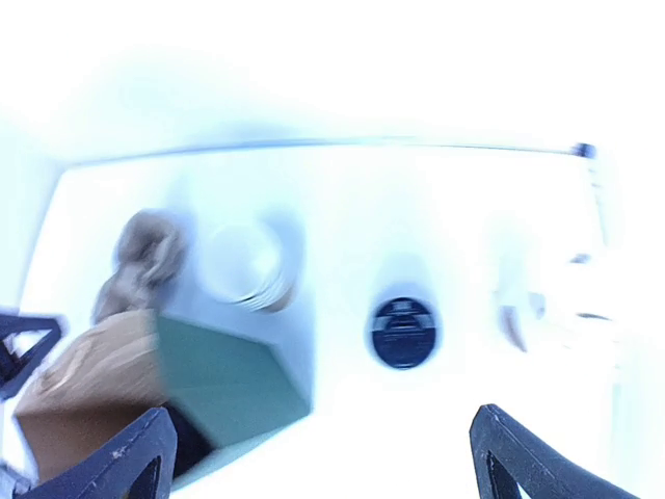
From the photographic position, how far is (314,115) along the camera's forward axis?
0.556 metres

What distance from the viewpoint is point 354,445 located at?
40.9cm

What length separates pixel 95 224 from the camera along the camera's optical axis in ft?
2.037

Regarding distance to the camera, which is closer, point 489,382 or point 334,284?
point 489,382

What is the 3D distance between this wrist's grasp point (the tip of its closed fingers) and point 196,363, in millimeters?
201

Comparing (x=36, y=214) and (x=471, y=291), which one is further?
(x=36, y=214)

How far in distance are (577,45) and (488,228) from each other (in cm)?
29.2

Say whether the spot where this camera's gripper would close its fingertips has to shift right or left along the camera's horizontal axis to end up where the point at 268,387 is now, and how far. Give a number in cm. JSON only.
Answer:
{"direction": "left", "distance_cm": 6.0}

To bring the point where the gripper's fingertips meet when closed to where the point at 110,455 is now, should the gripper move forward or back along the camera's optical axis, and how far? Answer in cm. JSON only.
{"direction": "back", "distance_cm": 3.0}

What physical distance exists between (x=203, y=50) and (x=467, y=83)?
378mm

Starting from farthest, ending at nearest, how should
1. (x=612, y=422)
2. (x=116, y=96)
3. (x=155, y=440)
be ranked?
(x=116, y=96) → (x=612, y=422) → (x=155, y=440)

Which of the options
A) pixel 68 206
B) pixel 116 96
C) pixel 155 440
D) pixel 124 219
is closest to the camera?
pixel 155 440

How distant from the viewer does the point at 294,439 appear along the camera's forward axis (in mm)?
424

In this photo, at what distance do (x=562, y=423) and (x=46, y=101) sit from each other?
1019mm

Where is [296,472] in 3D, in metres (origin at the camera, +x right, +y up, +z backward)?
(-0.037, -0.291, -0.406)

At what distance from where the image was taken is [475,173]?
512 millimetres

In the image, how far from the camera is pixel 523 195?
485 mm

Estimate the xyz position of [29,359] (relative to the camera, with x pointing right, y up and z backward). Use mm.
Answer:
(-239, -88, -211)

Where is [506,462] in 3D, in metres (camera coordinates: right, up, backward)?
(0.046, -0.053, -0.071)

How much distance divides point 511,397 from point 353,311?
24.4 centimetres

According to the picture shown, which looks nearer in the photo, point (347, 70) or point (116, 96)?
point (347, 70)

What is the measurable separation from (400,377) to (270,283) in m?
0.205

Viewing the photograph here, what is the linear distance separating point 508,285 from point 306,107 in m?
0.404

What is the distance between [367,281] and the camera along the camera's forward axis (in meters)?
0.484

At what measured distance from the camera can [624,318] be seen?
38.6cm

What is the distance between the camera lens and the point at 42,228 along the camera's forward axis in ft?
2.161

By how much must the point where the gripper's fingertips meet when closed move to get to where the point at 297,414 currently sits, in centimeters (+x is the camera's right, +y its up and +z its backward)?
(-3.1, -13.7, -28.9)
